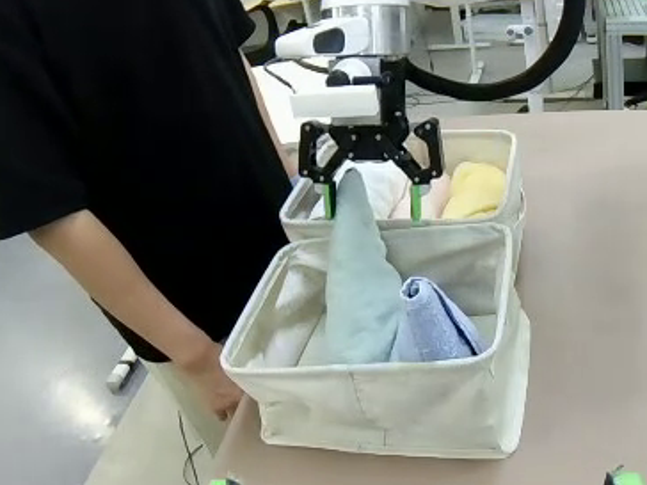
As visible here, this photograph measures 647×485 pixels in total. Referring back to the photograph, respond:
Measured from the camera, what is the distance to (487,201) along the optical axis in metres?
0.823

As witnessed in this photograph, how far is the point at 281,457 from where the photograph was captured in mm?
654

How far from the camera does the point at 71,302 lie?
279.0cm

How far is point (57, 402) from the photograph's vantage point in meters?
2.242

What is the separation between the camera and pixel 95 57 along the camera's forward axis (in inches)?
27.04

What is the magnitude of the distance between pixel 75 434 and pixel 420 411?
6.118 feet

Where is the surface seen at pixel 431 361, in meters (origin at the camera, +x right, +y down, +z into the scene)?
(0.096, 0.106, 0.565)

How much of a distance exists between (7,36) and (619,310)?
75.8 cm

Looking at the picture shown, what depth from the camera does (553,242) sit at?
838mm

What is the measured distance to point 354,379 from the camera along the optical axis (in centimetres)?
56.6

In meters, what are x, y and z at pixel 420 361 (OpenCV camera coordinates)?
(0.087, 0.108, 0.573)

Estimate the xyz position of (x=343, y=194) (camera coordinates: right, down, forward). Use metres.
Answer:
(0.020, -0.050, 0.666)

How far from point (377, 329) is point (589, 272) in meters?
0.315

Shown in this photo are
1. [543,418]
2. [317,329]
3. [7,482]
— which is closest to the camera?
[543,418]

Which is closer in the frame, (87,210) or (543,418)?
(543,418)

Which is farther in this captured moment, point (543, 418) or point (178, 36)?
point (178, 36)

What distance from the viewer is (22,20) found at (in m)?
0.623

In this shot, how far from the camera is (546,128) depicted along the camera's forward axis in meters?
1.116

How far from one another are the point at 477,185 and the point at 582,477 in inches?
17.04

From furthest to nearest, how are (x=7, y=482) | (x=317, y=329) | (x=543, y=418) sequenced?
(x=7, y=482), (x=317, y=329), (x=543, y=418)

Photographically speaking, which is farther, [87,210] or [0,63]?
[87,210]

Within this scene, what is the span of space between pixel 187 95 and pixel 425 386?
46.4 centimetres

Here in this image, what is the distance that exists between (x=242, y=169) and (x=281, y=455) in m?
0.400
